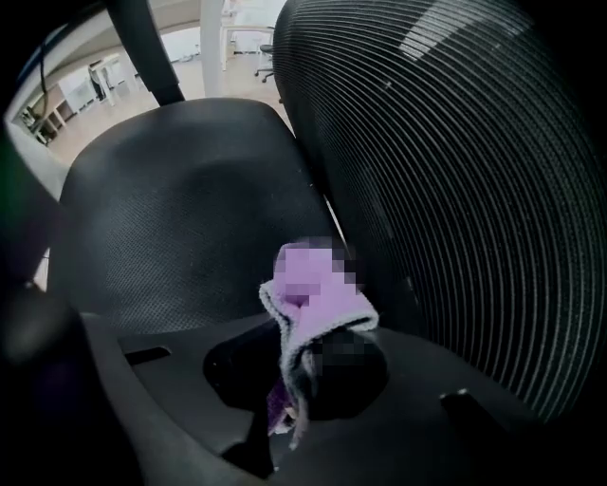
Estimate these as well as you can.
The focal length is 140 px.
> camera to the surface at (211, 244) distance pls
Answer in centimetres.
10.8
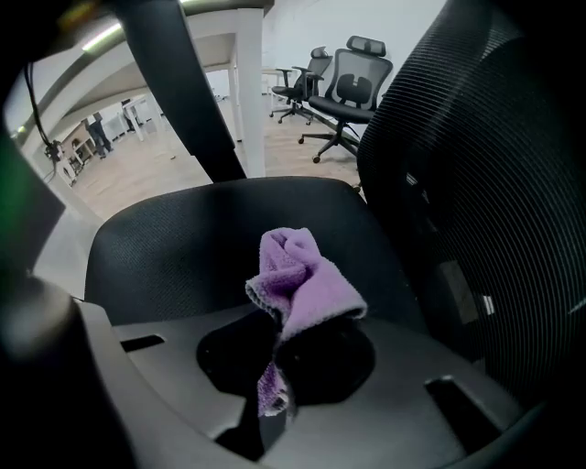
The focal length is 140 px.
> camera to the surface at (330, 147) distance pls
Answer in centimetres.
103.3
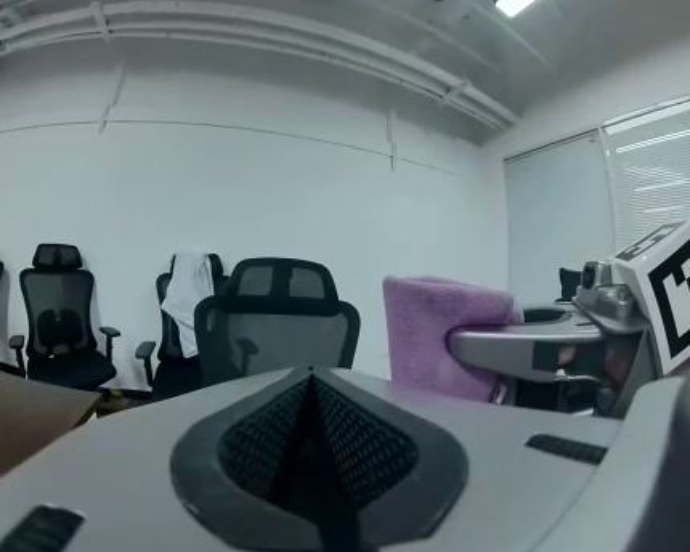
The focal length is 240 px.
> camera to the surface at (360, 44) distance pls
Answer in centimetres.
130.3
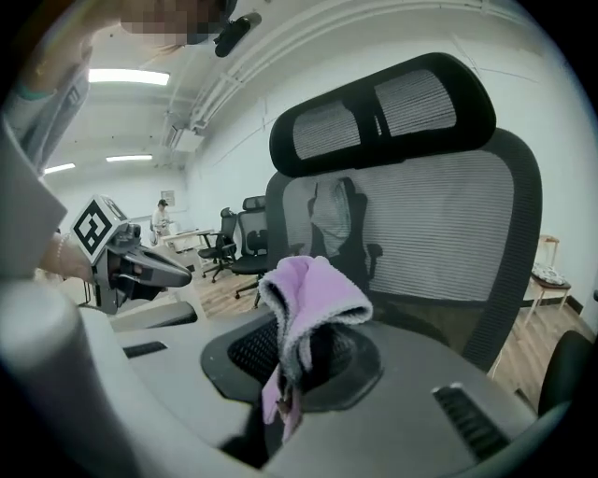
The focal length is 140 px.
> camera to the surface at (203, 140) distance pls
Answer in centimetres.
263.4
